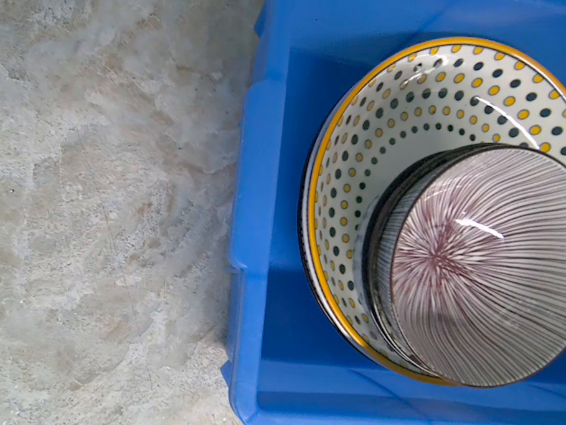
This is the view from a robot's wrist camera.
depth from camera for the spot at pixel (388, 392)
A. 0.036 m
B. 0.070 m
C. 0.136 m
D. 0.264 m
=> D. 0.264 m
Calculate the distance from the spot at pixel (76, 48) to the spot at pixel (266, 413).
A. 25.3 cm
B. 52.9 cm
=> A. 25.3 cm
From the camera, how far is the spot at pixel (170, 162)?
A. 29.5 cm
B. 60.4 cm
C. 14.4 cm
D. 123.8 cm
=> A. 29.5 cm
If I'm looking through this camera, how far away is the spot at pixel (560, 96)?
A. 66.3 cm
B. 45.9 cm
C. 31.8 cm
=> C. 31.8 cm
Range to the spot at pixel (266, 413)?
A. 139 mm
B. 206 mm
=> B. 206 mm
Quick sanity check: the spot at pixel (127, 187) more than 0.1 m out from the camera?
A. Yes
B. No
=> A. Yes
